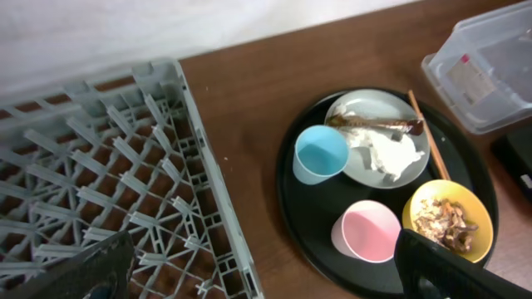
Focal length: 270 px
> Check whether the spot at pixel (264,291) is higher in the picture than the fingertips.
No.
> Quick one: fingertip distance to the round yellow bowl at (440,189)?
The fingertips are 16.9 inches from the round yellow bowl.
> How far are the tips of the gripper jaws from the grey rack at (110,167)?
approx 16.3 inches
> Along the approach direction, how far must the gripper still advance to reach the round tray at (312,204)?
Still 11.0 inches.
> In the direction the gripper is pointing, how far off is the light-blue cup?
Approximately 12.3 inches.
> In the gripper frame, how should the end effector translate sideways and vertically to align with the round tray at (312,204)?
To line the gripper up with the round tray at (312,204) in its own frame, it should move 2.9 inches to the right and 7.8 inches down.
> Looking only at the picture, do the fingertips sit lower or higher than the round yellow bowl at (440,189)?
The fingertips are lower in the picture.
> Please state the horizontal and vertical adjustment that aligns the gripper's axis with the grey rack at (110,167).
The in-plane displacement from the gripper axis to the grey rack at (110,167) amounts to 9.8 inches to the left and 5.5 inches down.
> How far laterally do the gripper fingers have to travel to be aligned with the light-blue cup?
3.4 inches to the right, roughly.
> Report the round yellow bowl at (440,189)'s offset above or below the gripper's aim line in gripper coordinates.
The up/down offset of the round yellow bowl at (440,189) from the tool axis, in the gripper frame, is 6.7 inches down.
